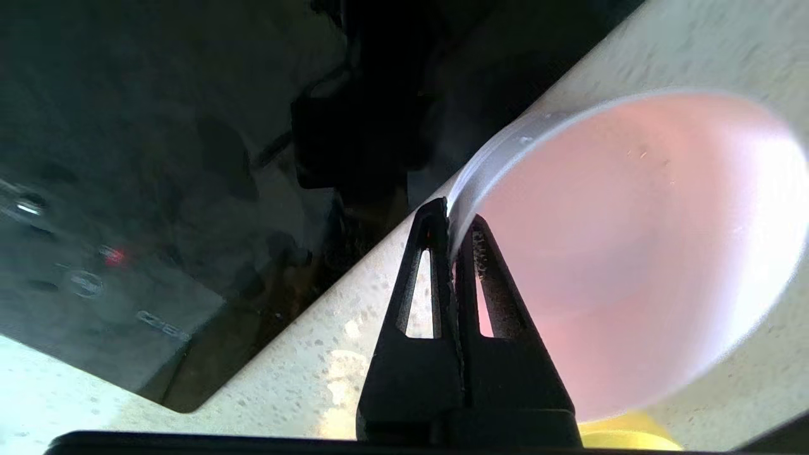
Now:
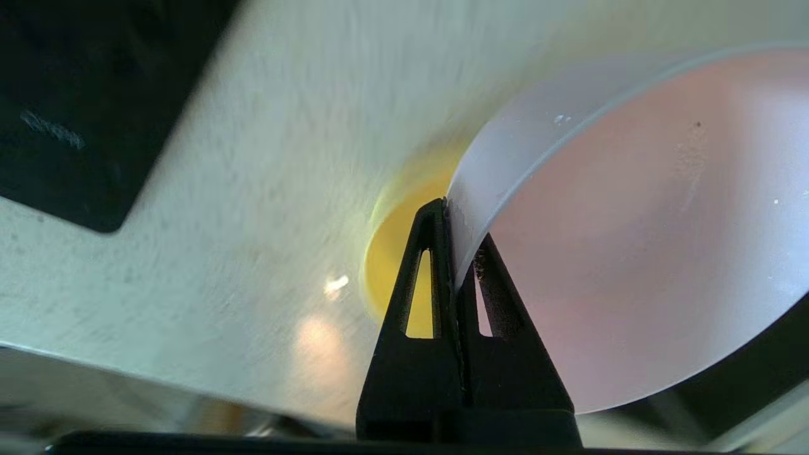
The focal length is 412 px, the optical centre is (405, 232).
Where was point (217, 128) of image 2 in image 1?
[324, 332]
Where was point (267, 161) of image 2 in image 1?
[366, 363]
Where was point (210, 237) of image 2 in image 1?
[288, 420]
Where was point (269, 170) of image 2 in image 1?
[367, 370]
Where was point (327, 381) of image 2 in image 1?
out of view
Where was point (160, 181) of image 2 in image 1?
[254, 370]
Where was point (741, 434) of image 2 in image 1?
out of view
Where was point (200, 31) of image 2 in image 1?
[335, 256]
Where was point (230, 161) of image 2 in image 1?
[329, 359]
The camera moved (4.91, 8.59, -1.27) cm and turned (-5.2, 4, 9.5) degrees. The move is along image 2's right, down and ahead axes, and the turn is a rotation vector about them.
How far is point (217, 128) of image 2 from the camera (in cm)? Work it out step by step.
Match in image 1: (324, 332)
Lens distortion: small
With the camera's turn undone = (324, 332) rotated by (5.2, -4, -9.5) degrees = (310, 309)
Disparity in y = 309 − 128 = 181 px
Pixels from centre = 309 − 232 = 77 px
Depth = (focal length × move down − pixels from centre × move ahead) ÷ disparity = (412 × 8.59 − 77 × (-1.27)) ÷ 181 = (3539.08 − (-97.79)) ÷ 181 = 3636.87 ÷ 181 = 20.1 cm
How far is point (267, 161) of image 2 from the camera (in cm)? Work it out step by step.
Match in image 1: (366, 363)
Lens distortion: small
With the camera's turn undone = (366, 363) rotated by (5.2, -4, -9.5) degrees = (357, 331)
Disparity in y = 331 − 161 = 170 px
Pixels from centre = 331 − 232 = 99 px
Depth = (focal length × move down − pixels from centre × move ahead) ÷ disparity = (412 × 8.59 − 99 × (-1.27)) ÷ 170 = (3539.08 − (-125.73)) ÷ 170 = 3664.81 ÷ 170 = 21.6 cm
